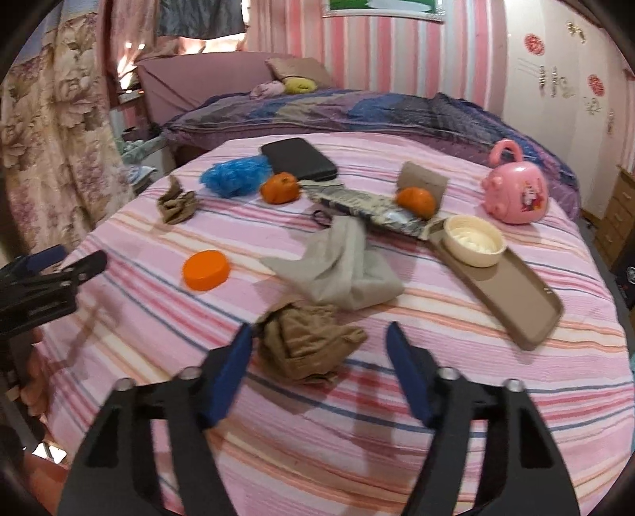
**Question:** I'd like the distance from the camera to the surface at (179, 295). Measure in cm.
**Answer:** roughly 16.7 centimetres

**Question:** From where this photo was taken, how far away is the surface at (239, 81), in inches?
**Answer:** roughly 62.0 inches

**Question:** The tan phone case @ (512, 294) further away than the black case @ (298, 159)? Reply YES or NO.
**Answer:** NO

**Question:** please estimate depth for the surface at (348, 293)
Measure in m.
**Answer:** roughly 0.140 metres

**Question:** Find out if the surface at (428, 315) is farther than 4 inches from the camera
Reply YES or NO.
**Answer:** YES

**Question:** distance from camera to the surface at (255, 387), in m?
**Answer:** roughly 0.116 metres

